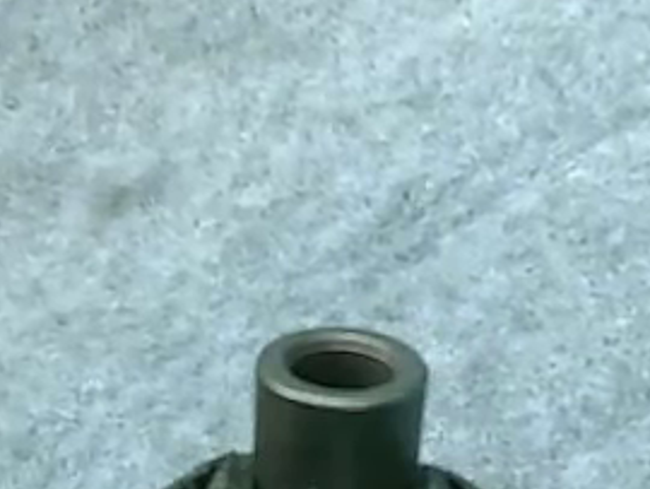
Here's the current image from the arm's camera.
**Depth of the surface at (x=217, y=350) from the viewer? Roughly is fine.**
19 cm

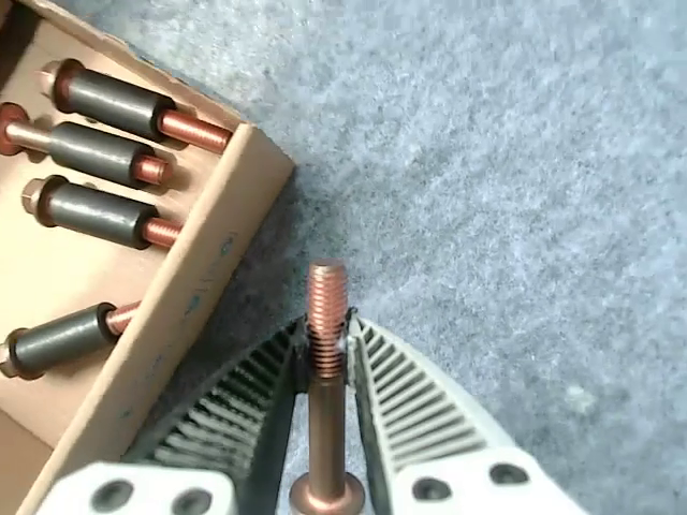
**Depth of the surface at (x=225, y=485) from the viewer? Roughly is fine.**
7 cm

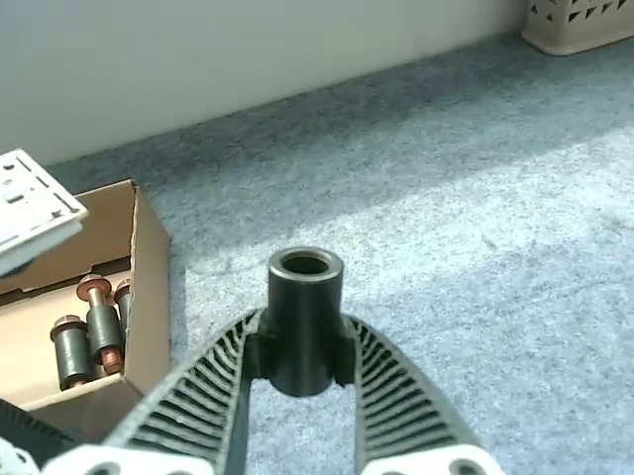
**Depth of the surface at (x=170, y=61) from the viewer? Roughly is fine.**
41 cm

